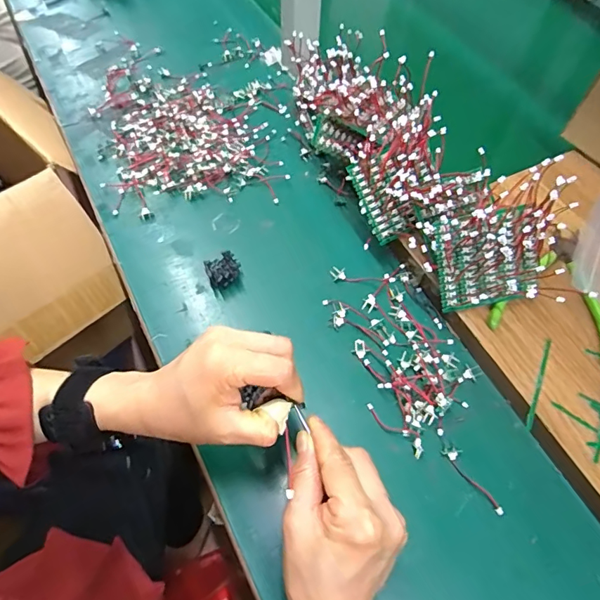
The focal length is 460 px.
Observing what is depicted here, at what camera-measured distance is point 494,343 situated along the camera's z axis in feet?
1.31

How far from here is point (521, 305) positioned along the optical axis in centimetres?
42.0

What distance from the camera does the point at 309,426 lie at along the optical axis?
0.31 metres

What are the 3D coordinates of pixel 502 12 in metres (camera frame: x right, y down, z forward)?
(0.387, -0.550, 0.874)

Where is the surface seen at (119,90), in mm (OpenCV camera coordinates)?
(-239, -276, 604)

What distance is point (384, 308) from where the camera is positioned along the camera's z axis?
17.48 inches

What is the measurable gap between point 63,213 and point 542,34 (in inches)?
34.44

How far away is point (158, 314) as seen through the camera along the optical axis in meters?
0.44

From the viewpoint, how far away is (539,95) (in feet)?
2.88

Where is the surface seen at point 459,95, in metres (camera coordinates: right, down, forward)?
(0.341, -0.436, 0.976)

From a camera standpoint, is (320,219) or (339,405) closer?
(339,405)

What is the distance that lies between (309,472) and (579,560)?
0.736ft

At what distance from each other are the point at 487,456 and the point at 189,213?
38.0 cm

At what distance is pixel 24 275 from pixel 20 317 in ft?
0.16

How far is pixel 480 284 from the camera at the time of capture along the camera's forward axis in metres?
0.40

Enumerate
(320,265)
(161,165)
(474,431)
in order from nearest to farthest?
(474,431) < (320,265) < (161,165)

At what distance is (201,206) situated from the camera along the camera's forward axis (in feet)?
1.67

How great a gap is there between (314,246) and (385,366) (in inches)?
5.93

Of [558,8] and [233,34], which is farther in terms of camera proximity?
[558,8]

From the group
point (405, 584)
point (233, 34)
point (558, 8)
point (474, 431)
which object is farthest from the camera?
point (558, 8)

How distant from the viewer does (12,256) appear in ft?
1.66

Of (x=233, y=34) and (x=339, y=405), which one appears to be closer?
(x=339, y=405)

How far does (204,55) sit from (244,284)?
388 mm
